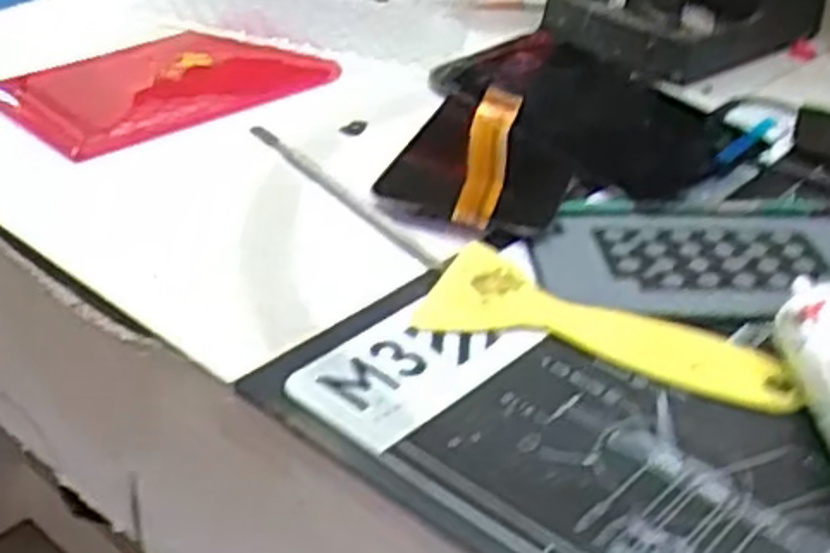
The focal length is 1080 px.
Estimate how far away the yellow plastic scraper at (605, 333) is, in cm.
36.4
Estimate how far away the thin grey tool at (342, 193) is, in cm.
44.9
